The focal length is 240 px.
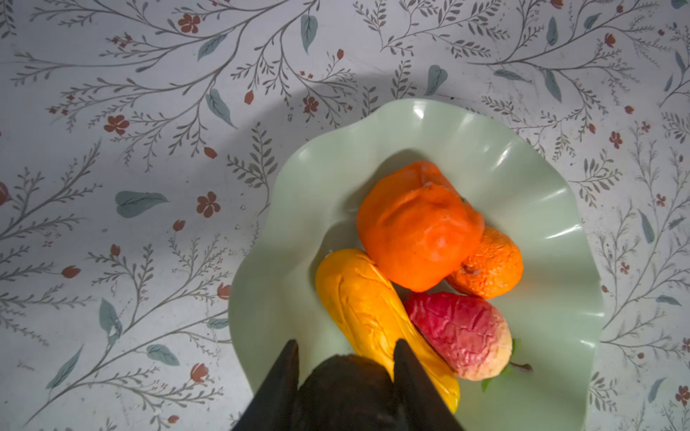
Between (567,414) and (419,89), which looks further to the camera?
(419,89)

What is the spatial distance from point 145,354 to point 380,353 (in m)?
0.157

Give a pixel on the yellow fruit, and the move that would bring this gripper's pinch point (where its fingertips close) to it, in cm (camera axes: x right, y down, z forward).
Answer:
(373, 310), offset (1.8, 0.3, 5.2)

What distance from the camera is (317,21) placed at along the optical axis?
20.5cm

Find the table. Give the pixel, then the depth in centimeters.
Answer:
(149, 149), 17.4 centimeters

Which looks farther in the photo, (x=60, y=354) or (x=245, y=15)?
(x=245, y=15)

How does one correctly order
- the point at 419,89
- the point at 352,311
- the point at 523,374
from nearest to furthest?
the point at 352,311 → the point at 523,374 → the point at 419,89

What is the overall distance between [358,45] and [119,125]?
19.2cm

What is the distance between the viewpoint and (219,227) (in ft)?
0.584

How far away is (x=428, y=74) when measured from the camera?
220 mm

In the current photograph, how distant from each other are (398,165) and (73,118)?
224 millimetres

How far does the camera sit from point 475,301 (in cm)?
16.2

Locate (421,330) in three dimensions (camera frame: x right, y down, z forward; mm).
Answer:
(52, 74, 165)

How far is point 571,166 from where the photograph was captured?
0.790ft

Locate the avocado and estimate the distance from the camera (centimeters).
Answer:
[347,395], 7.2 centimeters

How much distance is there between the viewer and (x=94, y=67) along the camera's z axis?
0.172 m

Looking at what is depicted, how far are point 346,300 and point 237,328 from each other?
0.061 metres

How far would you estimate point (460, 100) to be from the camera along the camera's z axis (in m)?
0.224

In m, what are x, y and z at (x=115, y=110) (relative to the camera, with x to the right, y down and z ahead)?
(-0.164, -0.069, 0.172)

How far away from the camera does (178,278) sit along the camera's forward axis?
0.560 feet
